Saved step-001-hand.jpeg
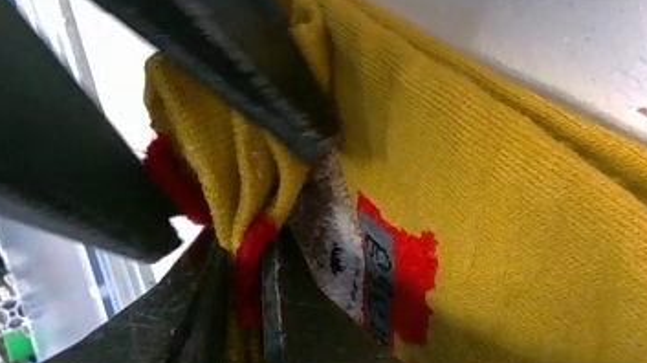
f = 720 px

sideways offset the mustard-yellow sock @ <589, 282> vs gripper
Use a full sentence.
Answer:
The horizontal offset in the image from the tool tip to the mustard-yellow sock @ <589, 282> is 1.7 inches right.
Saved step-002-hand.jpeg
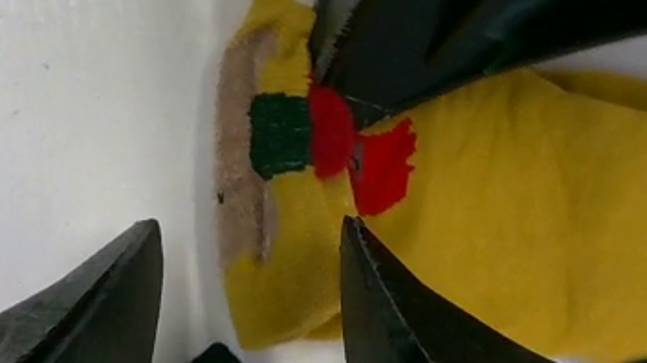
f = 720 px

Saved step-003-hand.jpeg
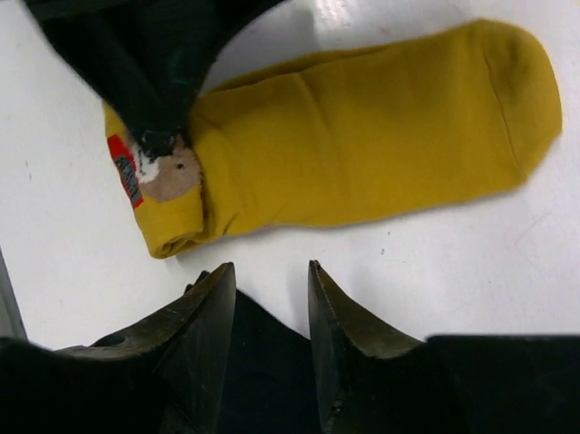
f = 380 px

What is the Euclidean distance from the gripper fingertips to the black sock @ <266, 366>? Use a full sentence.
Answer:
Measured at the fingertips, my distance to the black sock @ <266, 366> is 2.9 inches.
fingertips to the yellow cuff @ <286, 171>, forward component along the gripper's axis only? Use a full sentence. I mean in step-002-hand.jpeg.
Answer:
The yellow cuff @ <286, 171> lies ahead of the gripper tips, along the gripper axis, by 0.6 inches.
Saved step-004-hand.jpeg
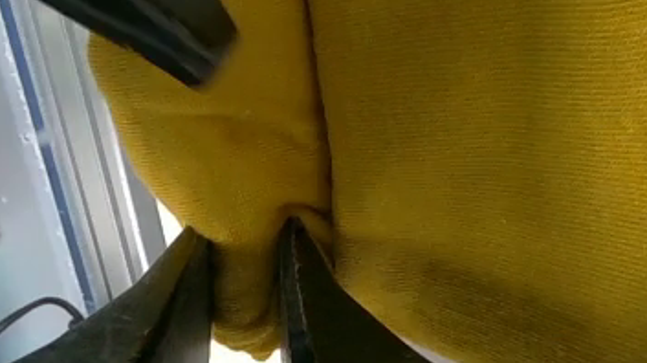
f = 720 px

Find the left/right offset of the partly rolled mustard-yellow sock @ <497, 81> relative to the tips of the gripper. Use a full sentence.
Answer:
The arm's lateral step to align the jaws with the partly rolled mustard-yellow sock @ <497, 81> is 1.5 inches right.
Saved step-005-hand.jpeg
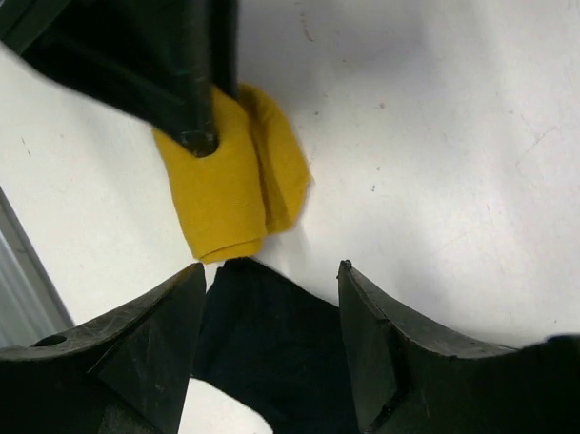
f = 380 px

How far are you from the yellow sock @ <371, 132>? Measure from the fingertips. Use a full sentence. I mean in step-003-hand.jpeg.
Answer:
From the end effector fingertips to the yellow sock @ <371, 132> it is 3.4 inches.
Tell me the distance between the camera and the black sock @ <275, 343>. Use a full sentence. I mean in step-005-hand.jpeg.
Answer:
The depth of the black sock @ <275, 343> is 8.4 inches.
